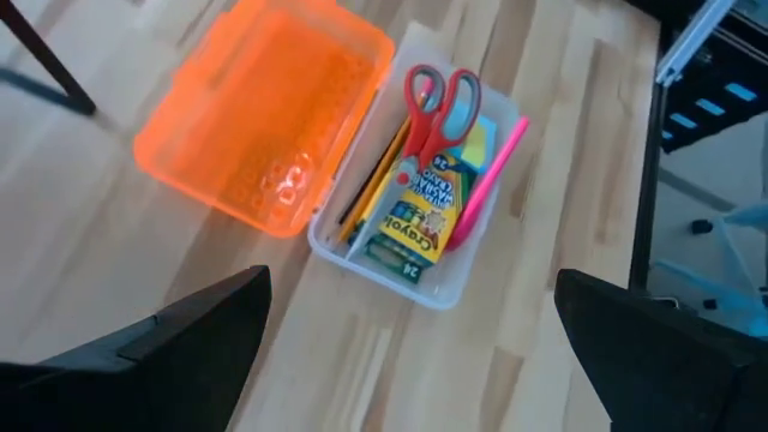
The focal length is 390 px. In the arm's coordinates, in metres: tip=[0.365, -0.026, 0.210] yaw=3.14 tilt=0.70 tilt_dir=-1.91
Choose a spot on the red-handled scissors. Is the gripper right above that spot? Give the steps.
Red-handled scissors: at (438, 132)
Spot straight below the gripper: (328, 323)
Error right in the picture ≈ 0.081 m
Error up in the picture ≈ 0.155 m
Picture right, in the arm's axes = (cos(yaw), sin(yaw)) = (cos(3.14), sin(3.14)) = (-1.000, 0.002)
Picture up, in the arm's axes = (-sin(yaw), cos(yaw)) = (-0.002, -1.000)
Move = error right × picture right + error up × picture up = 0.081 × (-1.000, 0.002) + 0.155 × (-0.002, -1.000) = (-0.081, -0.155) m
New position = tip + move = (0.365, -0.026) + (-0.081, -0.155) = (0.284, -0.181) m
Length of the move = √((-0.081)² + (-0.155)²) = 0.175 m
Lined up (within 0.02 m)? 0.175 ≥ 0.02, so no
